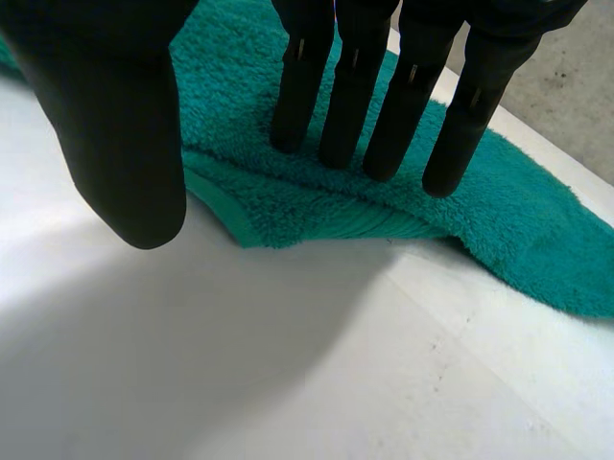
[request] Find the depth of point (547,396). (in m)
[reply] 0.156
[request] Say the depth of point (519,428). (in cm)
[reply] 13.9
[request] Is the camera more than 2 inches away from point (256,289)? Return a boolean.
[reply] True
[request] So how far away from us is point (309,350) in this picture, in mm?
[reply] 125
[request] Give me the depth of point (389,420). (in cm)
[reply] 12.1
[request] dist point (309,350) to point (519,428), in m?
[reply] 0.087
